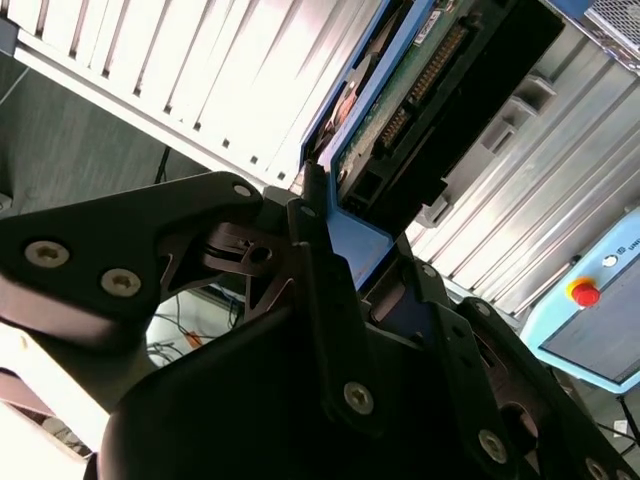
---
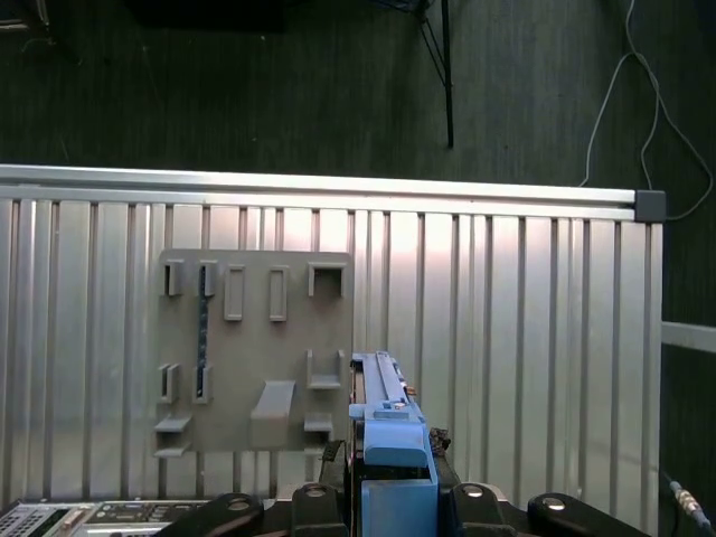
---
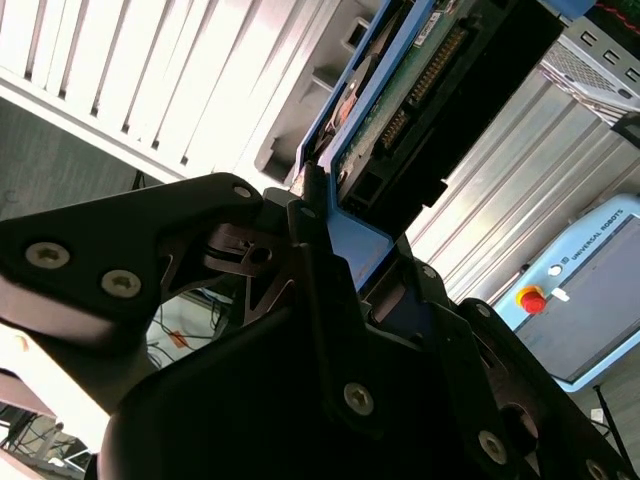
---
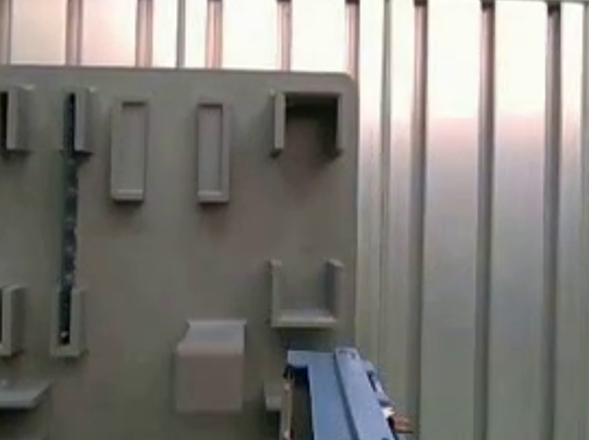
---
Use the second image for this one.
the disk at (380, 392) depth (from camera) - 16.6 centimeters
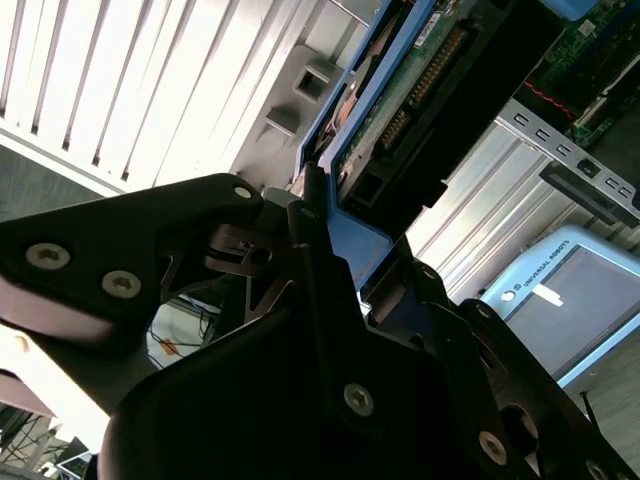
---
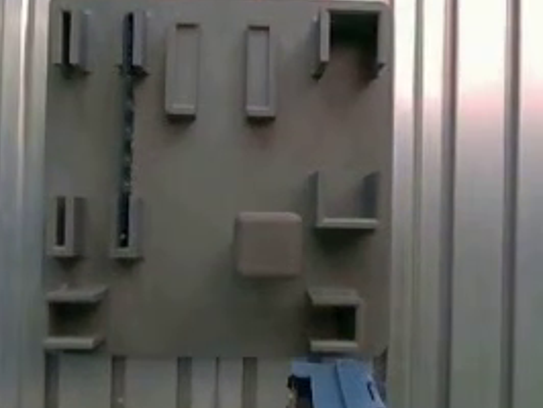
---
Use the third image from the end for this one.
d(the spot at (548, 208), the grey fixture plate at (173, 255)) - 21.8 centimeters
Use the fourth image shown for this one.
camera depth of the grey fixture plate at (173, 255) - 47.9 centimeters
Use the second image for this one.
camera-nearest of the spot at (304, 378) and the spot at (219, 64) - the spot at (304, 378)
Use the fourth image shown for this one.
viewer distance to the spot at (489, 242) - 50.0 centimeters
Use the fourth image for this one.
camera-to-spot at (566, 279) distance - 50.2 centimeters
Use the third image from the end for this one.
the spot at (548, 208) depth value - 50.2 centimeters
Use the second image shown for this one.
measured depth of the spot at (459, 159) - 136.6 centimeters
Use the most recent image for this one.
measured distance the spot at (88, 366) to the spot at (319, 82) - 21.9 centimeters
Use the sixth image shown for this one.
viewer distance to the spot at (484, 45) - 50.0 centimeters
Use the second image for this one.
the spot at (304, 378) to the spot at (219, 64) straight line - 115.3 centimeters
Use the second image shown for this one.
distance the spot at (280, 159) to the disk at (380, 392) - 122.8 centimeters
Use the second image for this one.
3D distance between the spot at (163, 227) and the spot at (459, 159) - 107.6 centimeters
